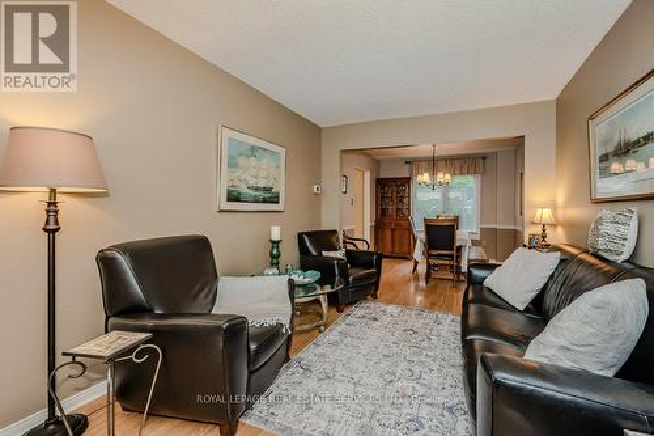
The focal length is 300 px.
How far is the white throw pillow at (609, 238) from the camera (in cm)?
173.2
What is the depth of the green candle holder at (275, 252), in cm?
315.4
